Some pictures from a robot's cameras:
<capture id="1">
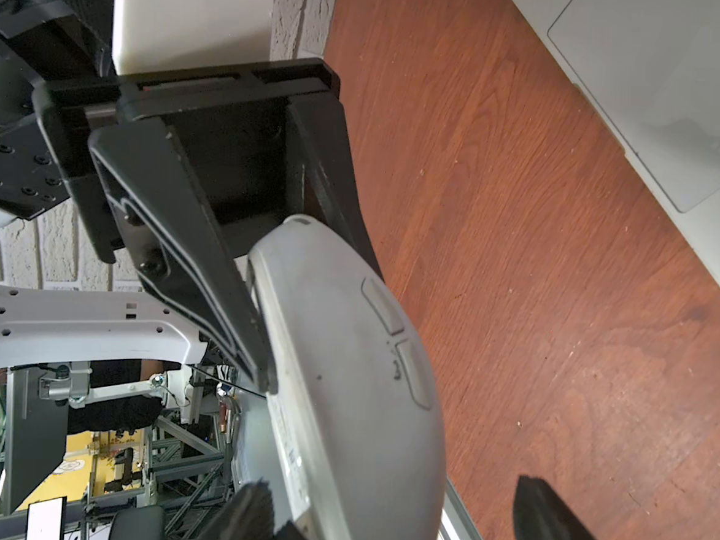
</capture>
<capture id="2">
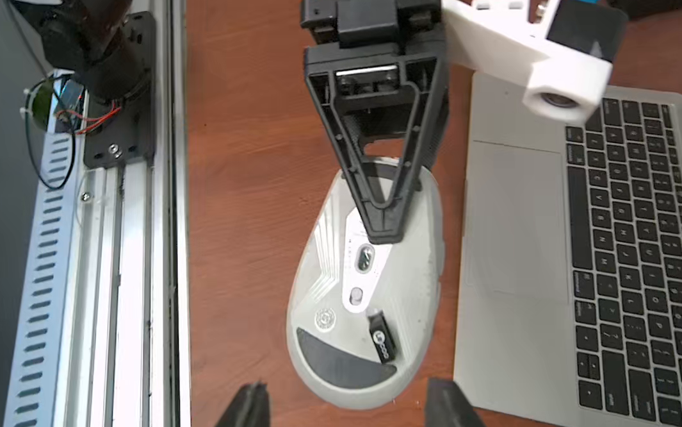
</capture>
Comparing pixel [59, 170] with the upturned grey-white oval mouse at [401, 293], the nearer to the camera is the upturned grey-white oval mouse at [401, 293].
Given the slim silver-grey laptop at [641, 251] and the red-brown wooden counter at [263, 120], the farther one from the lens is the red-brown wooden counter.
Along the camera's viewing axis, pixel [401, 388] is 18.3 cm out.
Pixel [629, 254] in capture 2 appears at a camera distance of 36.8 cm.
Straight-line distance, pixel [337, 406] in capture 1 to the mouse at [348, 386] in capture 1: 0.5 cm.
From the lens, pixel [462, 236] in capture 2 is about 38.7 cm away.
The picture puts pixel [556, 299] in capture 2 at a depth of 36.1 cm.
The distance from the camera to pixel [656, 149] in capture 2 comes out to 39.8 cm.
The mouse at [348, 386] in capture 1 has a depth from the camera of 9.2 cm.
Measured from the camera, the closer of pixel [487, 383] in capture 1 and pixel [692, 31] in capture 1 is pixel [692, 31] in capture 1.
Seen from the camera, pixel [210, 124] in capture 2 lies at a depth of 45.5 cm.
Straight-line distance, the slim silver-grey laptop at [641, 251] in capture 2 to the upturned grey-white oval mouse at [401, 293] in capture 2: 29.3 cm.
